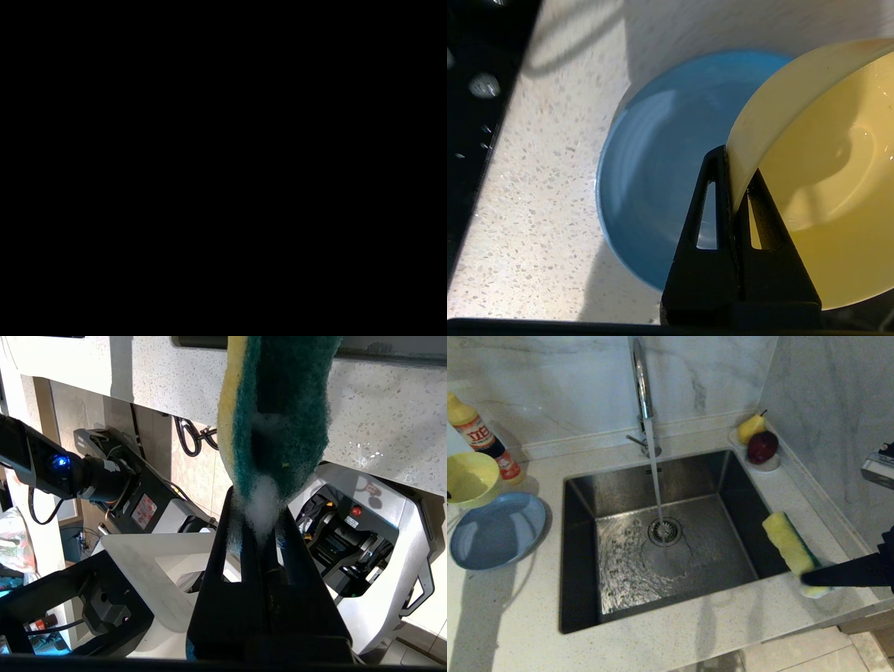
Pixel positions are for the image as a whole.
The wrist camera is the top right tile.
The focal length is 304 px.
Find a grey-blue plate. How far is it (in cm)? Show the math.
Position in the image: (659, 164)
Opposite edges: (613, 251), (724, 51)
Size in the image = sqrt((724 - 613)**2 + (251 - 51)**2) = 229 px
Actual size ~ 16.7 cm
Depth = focal length * actual size / size in the image = 304 * 16.7 / 229 = 22.2 cm
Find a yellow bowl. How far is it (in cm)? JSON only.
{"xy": [863, 177], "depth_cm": 16.1}
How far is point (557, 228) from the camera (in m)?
0.24
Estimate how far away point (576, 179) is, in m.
0.23
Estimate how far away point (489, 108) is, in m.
0.20
